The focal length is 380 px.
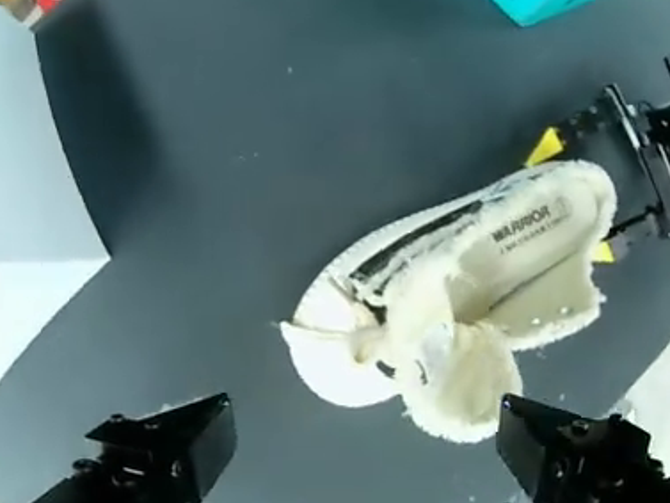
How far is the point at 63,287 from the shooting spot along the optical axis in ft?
0.74

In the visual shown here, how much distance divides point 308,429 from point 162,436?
210mm

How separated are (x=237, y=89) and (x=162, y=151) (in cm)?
7.3

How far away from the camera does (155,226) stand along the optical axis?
0.26m

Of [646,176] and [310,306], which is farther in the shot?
[646,176]

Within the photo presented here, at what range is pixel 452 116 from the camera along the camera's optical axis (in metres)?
0.27

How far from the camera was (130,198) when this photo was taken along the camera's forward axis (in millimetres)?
254

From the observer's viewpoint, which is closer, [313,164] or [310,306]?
[310,306]

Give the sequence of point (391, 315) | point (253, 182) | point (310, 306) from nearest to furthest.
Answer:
point (391, 315) → point (310, 306) → point (253, 182)

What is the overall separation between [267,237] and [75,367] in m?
0.20

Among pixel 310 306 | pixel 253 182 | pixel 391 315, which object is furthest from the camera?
pixel 253 182

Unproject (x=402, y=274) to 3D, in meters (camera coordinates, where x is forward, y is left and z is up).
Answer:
(0.198, -0.036, -0.012)

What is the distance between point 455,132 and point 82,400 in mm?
377

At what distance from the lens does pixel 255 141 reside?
0.26 metres

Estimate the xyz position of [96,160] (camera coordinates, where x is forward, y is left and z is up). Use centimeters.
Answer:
(25.2, 19.2, 7.5)

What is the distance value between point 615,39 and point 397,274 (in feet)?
1.28

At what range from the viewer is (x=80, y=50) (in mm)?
251

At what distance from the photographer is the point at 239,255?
25.9 cm

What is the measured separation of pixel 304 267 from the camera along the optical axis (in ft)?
0.86

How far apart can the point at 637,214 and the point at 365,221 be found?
0.28m

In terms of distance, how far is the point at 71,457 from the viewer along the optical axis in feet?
0.80

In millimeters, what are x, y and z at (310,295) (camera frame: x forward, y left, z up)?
(239, 16, -28)

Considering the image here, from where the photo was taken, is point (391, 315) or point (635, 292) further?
point (635, 292)
